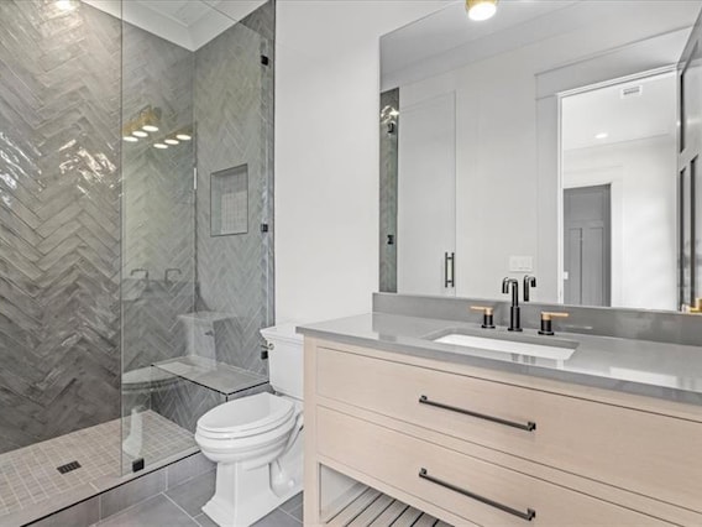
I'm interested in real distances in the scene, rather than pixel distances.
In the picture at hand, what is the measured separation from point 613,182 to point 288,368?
5.09ft

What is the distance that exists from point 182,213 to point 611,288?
249 cm

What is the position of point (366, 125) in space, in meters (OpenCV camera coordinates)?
(0.07, -0.69, 1.91)

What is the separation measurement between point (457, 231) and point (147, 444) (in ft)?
6.64

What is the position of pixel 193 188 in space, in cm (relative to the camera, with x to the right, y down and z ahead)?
(-113, -53, 268)

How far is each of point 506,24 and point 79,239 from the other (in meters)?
2.63

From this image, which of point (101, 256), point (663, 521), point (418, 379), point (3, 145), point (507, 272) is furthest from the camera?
point (101, 256)

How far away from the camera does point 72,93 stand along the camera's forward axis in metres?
2.33

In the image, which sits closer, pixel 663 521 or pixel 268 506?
pixel 663 521

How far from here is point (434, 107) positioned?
1700 millimetres

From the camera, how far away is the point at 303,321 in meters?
2.25

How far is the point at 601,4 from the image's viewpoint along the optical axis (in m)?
1.33

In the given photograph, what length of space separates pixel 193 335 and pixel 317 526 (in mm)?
1679

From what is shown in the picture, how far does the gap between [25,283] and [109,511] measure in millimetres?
1383

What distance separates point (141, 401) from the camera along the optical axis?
230 cm

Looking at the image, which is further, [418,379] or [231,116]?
[231,116]

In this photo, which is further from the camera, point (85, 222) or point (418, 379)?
point (85, 222)

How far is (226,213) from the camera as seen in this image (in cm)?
263

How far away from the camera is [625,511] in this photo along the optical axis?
80 centimetres

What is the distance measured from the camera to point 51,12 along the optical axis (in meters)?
2.23

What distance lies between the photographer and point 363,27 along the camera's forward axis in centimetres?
192

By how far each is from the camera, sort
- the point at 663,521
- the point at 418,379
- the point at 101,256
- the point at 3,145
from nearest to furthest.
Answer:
the point at 663,521 → the point at 418,379 → the point at 3,145 → the point at 101,256

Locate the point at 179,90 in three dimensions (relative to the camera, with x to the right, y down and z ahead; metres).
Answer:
(-1.19, -1.20, 2.60)
